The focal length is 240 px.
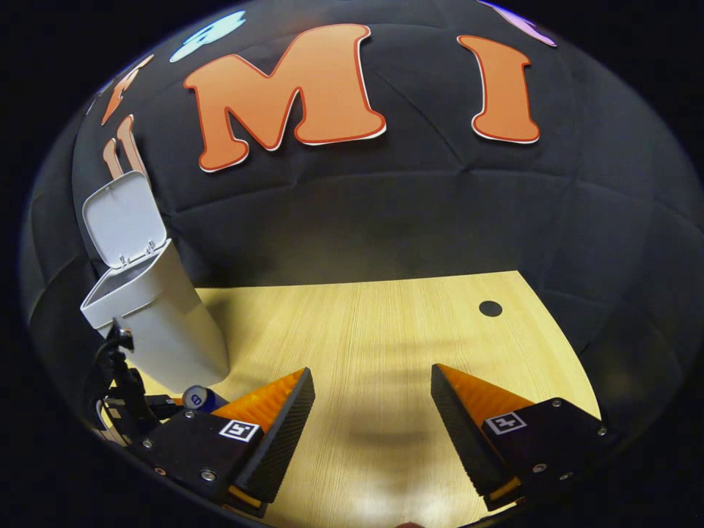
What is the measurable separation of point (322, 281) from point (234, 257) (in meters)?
0.23

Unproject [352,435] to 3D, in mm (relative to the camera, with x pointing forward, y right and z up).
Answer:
(240, -3, -265)

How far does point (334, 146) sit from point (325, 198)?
4.24 inches

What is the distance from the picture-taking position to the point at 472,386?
0.10 metres

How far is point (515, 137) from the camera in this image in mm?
274

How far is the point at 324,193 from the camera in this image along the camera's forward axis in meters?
0.40

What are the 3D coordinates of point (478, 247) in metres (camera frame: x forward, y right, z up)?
(0.437, 0.262, 0.040)

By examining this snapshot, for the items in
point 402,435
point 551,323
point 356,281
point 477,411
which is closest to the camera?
point 477,411

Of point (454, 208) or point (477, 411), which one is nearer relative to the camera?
point (477, 411)

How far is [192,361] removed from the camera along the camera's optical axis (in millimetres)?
314

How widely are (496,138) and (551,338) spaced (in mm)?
406

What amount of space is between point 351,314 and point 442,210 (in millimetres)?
284

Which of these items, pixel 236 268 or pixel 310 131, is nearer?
pixel 310 131

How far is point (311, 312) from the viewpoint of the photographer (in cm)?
47.9

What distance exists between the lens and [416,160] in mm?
339

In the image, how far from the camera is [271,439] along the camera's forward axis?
6.5 centimetres

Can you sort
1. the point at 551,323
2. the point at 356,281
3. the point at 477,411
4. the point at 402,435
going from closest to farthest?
1. the point at 477,411
2. the point at 402,435
3. the point at 551,323
4. the point at 356,281

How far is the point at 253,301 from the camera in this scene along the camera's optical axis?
54.6cm

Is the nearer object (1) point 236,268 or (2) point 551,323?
(2) point 551,323

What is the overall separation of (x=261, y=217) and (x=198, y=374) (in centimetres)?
37.0

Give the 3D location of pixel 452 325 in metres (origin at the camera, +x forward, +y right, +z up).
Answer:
(0.378, 0.179, -0.125)

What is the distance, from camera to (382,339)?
1.270 feet

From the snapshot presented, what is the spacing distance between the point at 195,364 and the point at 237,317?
19.6 centimetres
